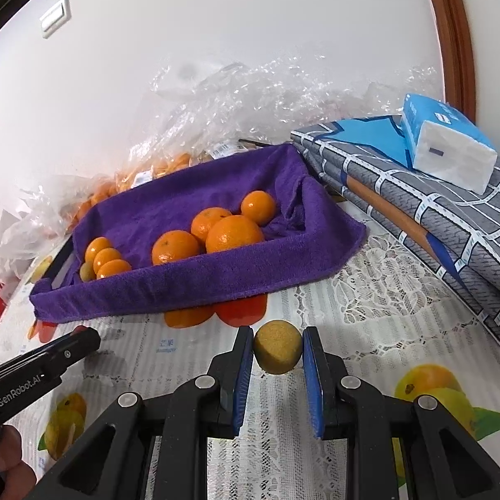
Which one is closer up, the small brownish-yellow round fruit at (278, 343) or the large orange at (235, 231)?
A. the small brownish-yellow round fruit
B. the large orange
A
How far should the jaws open to grab the small brownish-yellow round fruit at (278, 343)?
A. 0.021 m
B. 0.041 m
A
How far would I have to move to get from the large orange at (235, 231) to the small brownish-yellow round fruit at (278, 343) in a straight line?
A. 0.048 m
B. 0.093 m
B
